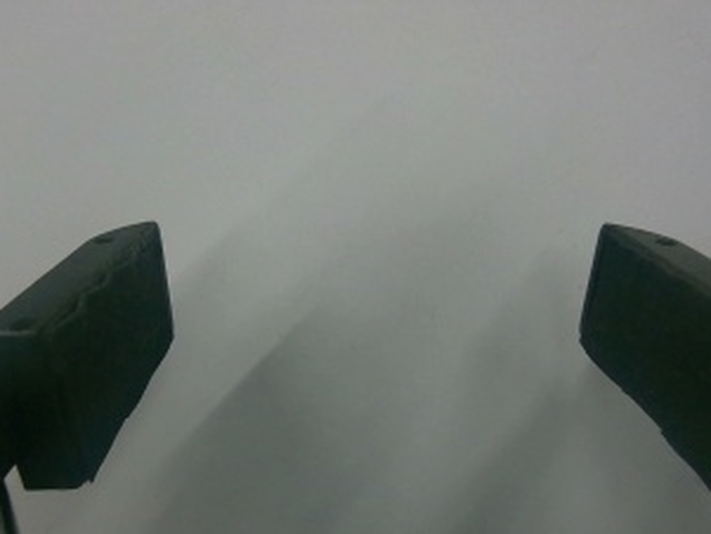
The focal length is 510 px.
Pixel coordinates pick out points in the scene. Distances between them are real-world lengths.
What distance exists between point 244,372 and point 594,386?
0.245 ft

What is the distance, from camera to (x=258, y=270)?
127mm

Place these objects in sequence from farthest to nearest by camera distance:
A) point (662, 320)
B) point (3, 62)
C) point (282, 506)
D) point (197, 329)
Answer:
point (3, 62) → point (197, 329) → point (282, 506) → point (662, 320)

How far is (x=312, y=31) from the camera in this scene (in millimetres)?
169

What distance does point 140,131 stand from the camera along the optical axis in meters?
0.153

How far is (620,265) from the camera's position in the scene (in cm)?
8.6

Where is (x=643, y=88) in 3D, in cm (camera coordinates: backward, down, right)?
(-14.6, -5.0, 8.1)

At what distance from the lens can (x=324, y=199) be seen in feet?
0.444

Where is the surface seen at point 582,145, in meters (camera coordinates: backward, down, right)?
(-0.138, -0.032, 0.060)

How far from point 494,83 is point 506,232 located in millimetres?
52

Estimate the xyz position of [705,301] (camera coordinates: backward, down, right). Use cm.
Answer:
(-7.1, 0.5, 4.8)

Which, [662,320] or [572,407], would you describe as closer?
[662,320]

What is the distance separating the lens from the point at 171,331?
0.097 meters

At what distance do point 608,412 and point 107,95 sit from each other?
0.543 feet

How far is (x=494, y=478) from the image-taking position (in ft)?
0.327

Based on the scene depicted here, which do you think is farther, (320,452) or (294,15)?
(294,15)

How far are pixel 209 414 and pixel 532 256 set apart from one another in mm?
83

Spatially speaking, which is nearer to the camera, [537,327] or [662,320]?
[662,320]

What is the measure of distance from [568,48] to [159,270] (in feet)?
0.445

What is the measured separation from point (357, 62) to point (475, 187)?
0.059m

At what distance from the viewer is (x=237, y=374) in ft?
0.373

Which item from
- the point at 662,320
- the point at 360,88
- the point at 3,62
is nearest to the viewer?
the point at 662,320

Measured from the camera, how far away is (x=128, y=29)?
0.178m
